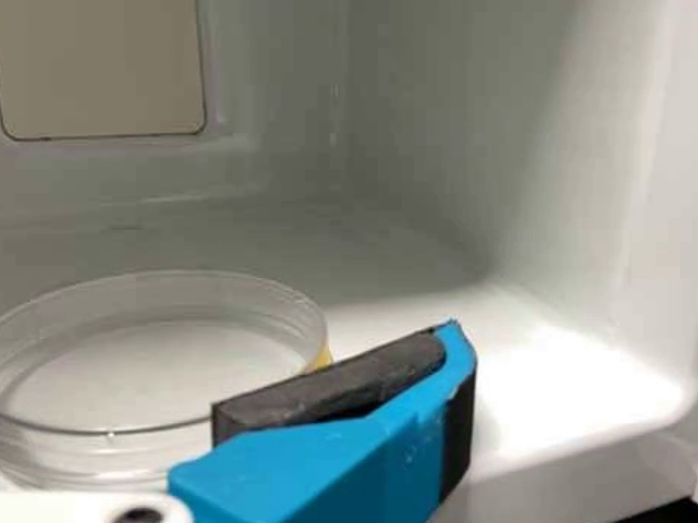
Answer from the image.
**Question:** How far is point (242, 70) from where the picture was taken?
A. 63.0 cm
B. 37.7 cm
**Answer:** B.

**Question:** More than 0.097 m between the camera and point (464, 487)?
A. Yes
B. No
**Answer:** A.

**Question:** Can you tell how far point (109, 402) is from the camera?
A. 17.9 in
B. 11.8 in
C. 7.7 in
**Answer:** C.

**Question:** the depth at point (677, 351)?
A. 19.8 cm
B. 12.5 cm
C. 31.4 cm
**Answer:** A.

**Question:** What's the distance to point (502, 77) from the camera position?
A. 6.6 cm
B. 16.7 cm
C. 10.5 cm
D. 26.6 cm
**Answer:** D.

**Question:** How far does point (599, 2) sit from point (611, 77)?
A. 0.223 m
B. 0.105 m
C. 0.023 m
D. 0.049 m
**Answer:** C.

